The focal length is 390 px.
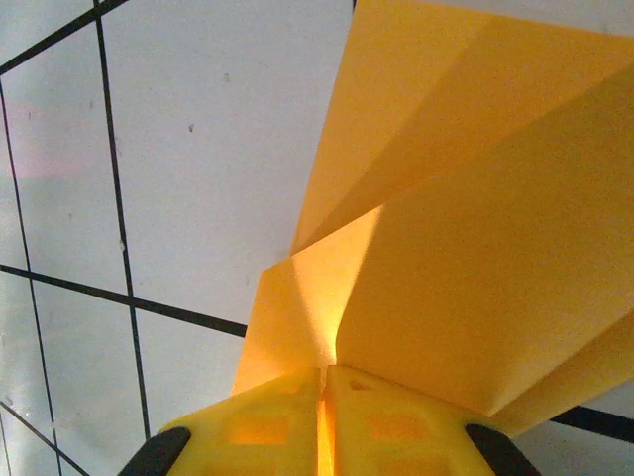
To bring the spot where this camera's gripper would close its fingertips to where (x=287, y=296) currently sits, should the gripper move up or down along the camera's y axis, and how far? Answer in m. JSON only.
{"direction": "up", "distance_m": 0.022}

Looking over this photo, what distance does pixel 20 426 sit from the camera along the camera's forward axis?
25.2 centimetres

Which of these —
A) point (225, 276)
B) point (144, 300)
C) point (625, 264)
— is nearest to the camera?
point (625, 264)

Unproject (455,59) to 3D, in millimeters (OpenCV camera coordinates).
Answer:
(23, -30, 63)

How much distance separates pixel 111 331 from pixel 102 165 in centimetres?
6.6

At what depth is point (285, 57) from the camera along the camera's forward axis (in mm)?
87

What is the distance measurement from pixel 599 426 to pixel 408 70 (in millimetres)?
66

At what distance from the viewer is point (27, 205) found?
0.190 meters

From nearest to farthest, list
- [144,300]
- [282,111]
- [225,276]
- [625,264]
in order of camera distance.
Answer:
[625,264] → [282,111] → [225,276] → [144,300]

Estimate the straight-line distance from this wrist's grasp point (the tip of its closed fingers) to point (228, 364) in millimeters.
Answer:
36

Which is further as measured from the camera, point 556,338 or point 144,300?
point 144,300

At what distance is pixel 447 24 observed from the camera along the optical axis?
6.3 centimetres

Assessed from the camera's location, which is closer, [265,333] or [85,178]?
[265,333]

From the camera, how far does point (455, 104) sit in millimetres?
64

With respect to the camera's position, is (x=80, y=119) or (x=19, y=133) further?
(x=19, y=133)

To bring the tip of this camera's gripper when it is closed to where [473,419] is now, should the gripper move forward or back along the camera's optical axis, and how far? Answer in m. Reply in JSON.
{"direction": "back", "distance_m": 0.029}

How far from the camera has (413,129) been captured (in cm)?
6.9

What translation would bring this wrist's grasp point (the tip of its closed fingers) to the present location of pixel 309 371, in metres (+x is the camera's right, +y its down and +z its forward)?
(-0.004, -0.006, -0.008)

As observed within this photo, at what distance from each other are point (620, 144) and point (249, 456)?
0.068 meters

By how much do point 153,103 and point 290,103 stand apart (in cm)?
5.4

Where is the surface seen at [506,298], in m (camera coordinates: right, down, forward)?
(0.031, 0.009, 0.064)

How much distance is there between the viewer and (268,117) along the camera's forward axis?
9.3 cm

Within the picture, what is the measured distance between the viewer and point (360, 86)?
0.245 ft

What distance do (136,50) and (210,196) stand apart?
0.055 meters

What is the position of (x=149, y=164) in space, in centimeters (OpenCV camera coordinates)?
(-5.4, -2.5, 12.5)

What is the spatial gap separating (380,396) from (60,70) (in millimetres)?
165

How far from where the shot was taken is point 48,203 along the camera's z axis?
6.93 inches
